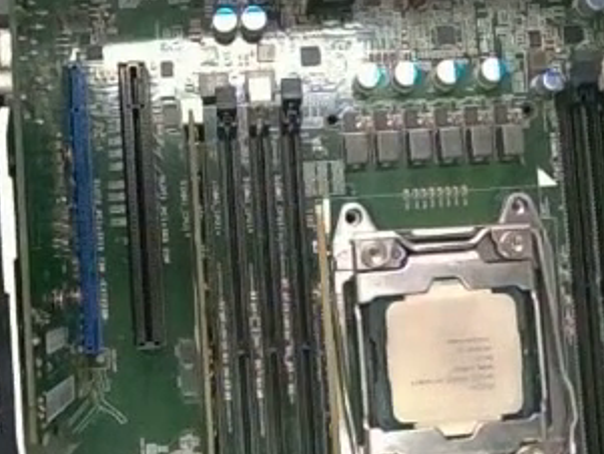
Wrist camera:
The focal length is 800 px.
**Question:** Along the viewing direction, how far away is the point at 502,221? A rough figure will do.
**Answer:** approx. 263 millimeters

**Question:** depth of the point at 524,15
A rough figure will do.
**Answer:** approx. 270 millimeters

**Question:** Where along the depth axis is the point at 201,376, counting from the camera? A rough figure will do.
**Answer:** approx. 253 millimeters

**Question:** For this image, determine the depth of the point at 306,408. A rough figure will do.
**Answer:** approx. 254 millimeters

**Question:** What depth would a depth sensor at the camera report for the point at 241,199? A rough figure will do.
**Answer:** approx. 256 millimeters

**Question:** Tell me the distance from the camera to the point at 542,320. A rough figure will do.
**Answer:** approx. 262 millimeters

